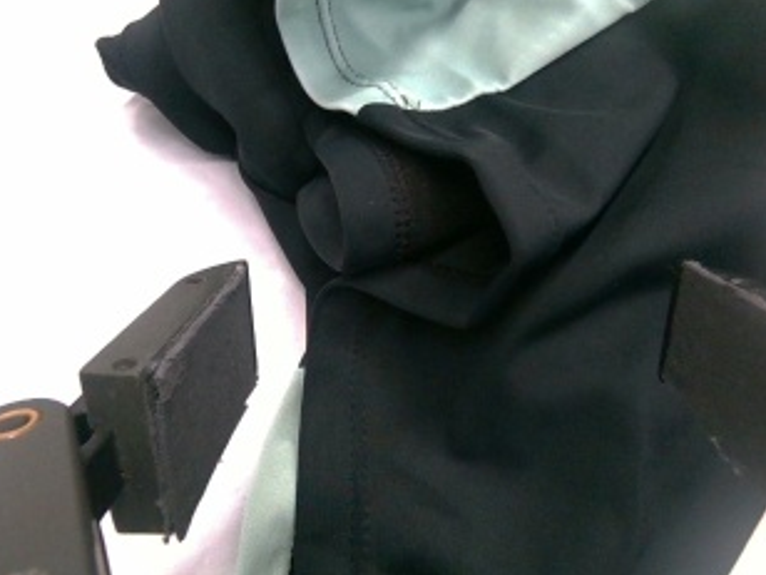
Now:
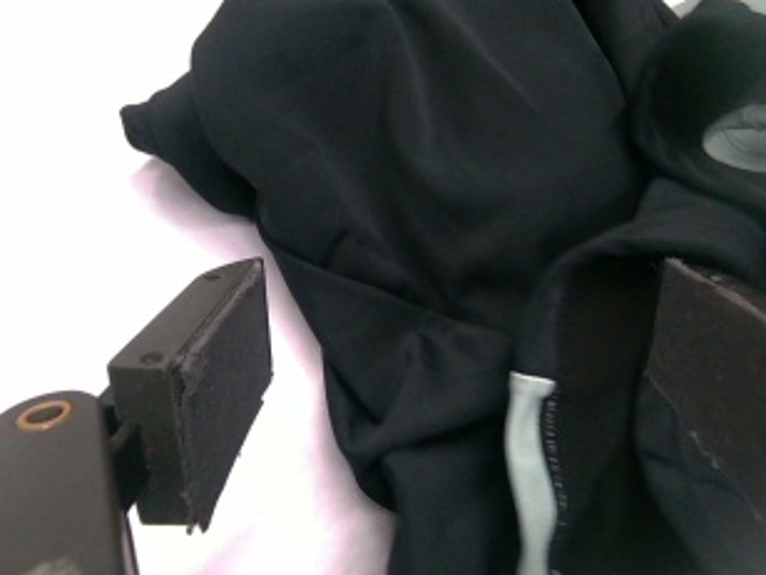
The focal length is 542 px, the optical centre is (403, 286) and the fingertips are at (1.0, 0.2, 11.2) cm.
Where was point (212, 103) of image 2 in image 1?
[181, 35]
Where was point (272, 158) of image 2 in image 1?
[244, 93]
